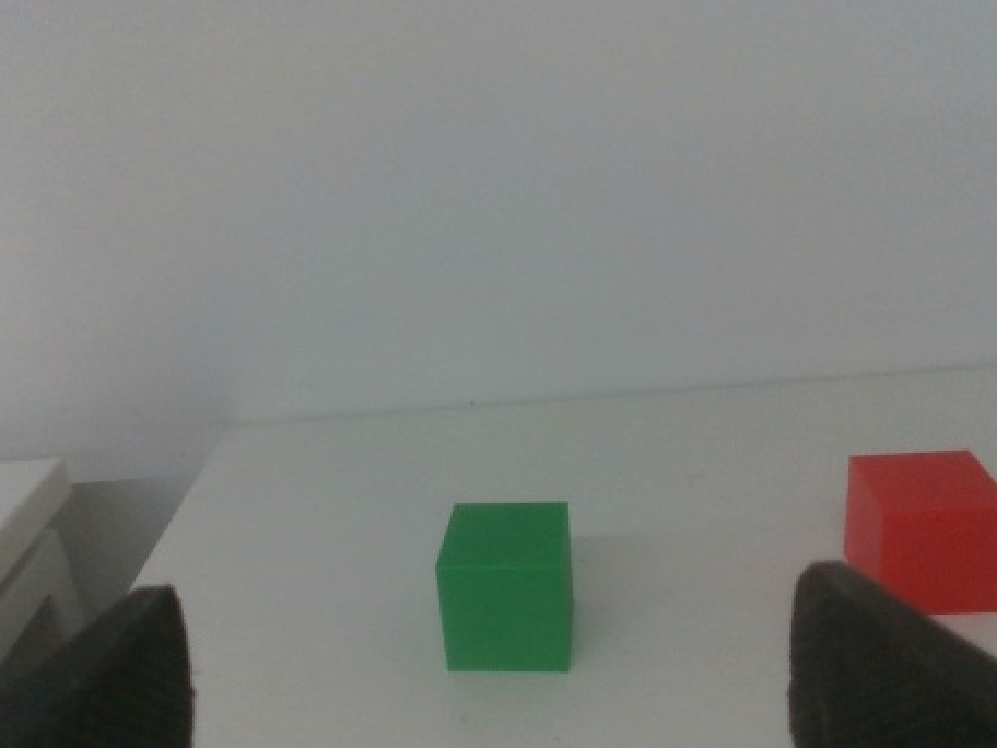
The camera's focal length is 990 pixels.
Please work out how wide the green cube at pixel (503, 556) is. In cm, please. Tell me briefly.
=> I'd put it at 5.2 cm.
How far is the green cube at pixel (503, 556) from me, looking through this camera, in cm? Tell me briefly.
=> The green cube at pixel (503, 556) sits about 38.9 cm away.
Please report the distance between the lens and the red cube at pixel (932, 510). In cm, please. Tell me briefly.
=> That's 39.4 cm.
